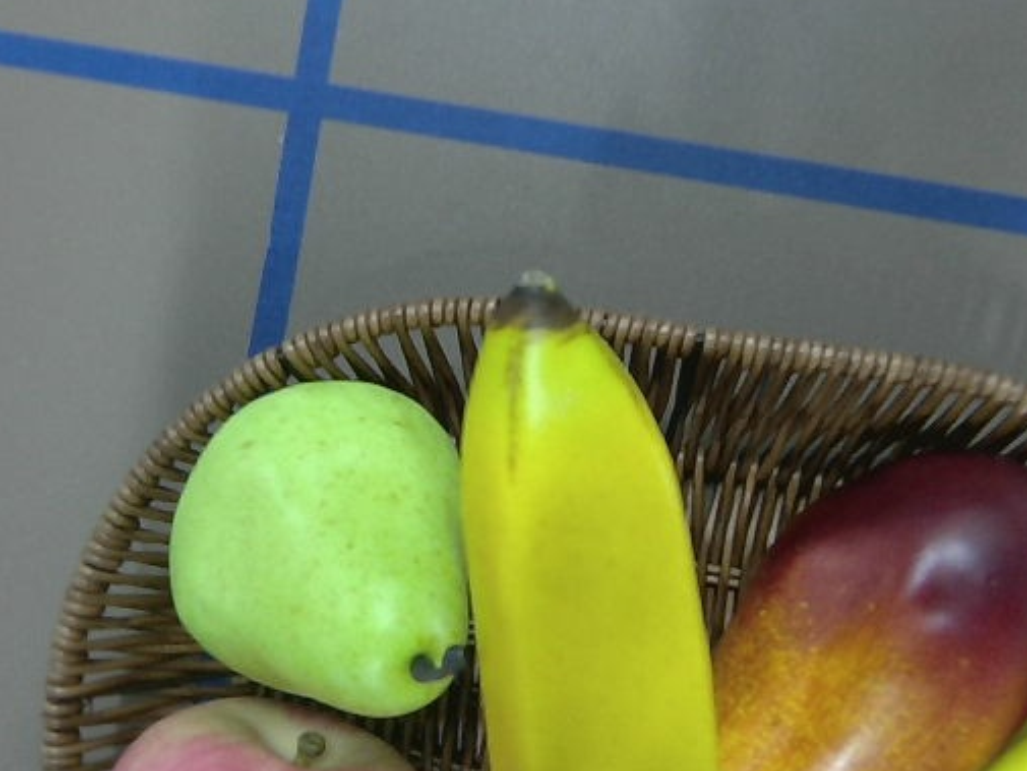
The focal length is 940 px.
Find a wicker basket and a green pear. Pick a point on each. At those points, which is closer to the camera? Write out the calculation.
Wicker basket: at (771, 422), depth ≈ 24.6 cm
Green pear: at (316, 544), depth ≈ 20.4 cm
Compare the depths: 20.4 < 24.6
Closer to the camera: green pear
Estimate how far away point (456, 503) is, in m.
0.221
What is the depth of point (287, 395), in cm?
22.4
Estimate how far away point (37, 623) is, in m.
0.304
